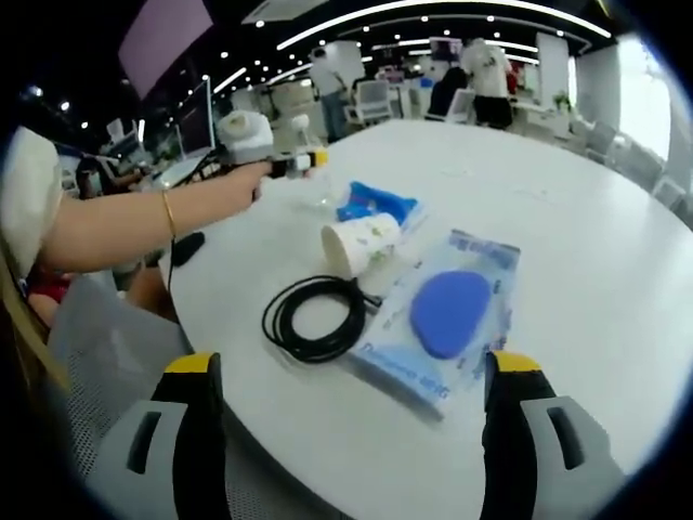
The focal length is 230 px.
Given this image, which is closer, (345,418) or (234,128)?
(345,418)

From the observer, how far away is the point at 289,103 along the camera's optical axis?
392.8cm

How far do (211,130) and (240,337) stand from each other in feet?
1.93

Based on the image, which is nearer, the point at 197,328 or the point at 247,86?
the point at 197,328

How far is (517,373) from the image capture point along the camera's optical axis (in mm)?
67

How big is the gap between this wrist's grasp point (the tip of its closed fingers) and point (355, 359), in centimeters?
9.0

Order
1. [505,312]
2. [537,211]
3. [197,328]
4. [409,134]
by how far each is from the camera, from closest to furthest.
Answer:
[505,312] < [197,328] < [537,211] < [409,134]

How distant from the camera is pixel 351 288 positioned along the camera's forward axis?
25.1 centimetres

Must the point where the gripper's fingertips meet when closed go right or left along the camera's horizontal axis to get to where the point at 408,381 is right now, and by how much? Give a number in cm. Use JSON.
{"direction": "right", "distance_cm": 3.4}

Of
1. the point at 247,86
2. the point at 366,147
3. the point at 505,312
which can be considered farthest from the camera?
the point at 247,86

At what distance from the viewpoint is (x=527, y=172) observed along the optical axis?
0.42 metres

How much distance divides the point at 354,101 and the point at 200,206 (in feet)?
9.71

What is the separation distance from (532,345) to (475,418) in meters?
0.10

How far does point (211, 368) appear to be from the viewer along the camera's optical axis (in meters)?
0.08

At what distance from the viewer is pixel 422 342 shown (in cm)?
19.6

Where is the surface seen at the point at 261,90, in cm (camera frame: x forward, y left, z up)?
(378.4, 196.3, 362.0)

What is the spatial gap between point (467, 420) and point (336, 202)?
0.41m

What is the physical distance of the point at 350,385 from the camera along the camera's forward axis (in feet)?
0.61

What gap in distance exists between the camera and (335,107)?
3.00 metres

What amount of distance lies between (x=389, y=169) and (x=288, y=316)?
41.7 centimetres

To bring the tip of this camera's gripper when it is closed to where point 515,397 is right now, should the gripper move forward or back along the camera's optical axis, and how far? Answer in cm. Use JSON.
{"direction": "back", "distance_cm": 7.3}

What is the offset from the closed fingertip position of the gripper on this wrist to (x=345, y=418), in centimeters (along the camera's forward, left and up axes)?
(3.5, 1.6, -8.6)

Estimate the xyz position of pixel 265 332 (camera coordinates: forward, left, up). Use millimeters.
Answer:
(217, 88, -79)

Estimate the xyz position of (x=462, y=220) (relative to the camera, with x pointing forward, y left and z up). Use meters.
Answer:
(0.329, -0.176, 0.056)

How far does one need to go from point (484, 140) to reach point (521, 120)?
7.329 feet

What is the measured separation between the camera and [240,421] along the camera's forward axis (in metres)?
0.16

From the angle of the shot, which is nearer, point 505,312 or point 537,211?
point 505,312
